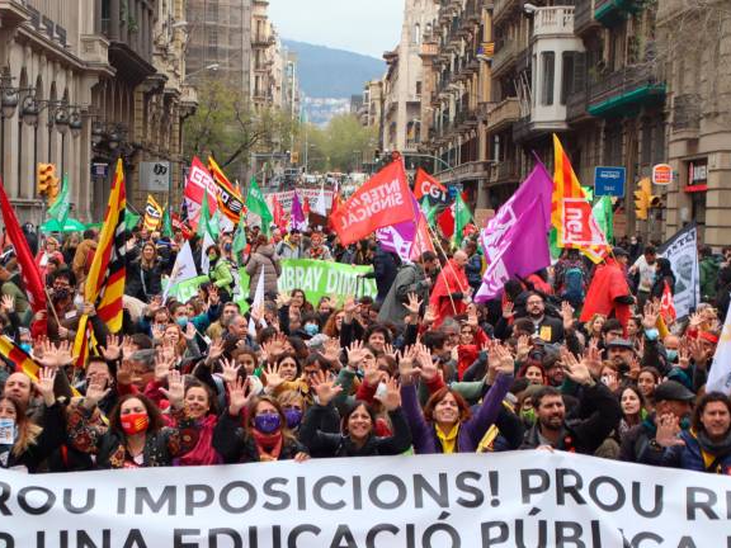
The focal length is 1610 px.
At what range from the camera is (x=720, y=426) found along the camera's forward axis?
7.51 meters

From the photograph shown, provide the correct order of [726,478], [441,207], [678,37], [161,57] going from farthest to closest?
1. [161,57]
2. [441,207]
3. [678,37]
4. [726,478]

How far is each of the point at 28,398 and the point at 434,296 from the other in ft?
24.0

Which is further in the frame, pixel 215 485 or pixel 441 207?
pixel 441 207

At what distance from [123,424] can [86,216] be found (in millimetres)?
43407

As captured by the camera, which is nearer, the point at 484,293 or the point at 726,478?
the point at 726,478

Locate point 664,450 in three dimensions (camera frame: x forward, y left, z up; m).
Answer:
(7.68, -1.42, -0.84)

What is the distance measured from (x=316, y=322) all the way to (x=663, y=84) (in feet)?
75.2

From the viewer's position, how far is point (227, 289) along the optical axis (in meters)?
17.9

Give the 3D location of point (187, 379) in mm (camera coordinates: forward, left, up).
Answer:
(8303, 921, -548)

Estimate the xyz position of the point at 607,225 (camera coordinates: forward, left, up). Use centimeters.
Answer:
(2723, -407, 82)

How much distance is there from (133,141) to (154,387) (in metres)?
56.2

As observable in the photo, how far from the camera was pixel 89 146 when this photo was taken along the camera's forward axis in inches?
2032

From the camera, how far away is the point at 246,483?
24.5ft

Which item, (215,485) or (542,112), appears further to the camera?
(542,112)

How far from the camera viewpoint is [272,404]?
770 cm

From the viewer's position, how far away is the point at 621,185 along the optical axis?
29.1 m

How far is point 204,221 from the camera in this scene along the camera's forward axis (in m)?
21.8

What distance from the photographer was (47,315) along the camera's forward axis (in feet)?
38.0

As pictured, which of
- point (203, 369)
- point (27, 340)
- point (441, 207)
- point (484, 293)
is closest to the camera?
point (203, 369)

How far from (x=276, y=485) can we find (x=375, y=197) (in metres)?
10.2

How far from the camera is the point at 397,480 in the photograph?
7.56 meters

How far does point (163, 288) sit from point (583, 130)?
3322cm
